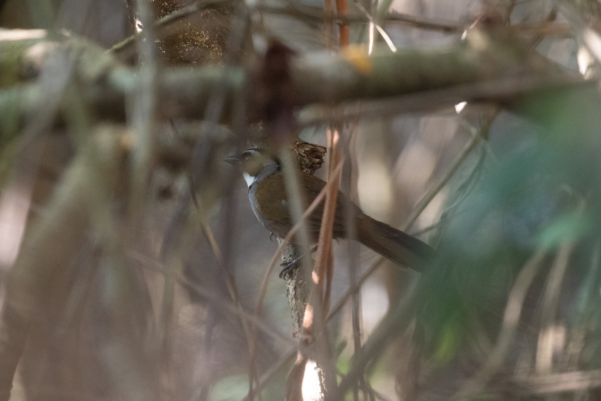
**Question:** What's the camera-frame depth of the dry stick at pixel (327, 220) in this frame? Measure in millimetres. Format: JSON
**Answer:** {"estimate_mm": 683}

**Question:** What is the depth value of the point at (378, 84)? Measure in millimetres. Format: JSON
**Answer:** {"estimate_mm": 1011}

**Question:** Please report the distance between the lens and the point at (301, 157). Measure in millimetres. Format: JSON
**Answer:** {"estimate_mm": 925}

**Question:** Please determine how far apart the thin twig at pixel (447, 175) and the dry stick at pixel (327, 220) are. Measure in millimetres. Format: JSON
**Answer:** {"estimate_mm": 149}

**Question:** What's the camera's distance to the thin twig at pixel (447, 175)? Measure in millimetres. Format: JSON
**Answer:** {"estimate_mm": 762}

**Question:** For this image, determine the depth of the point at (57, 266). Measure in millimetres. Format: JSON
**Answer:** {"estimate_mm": 875}

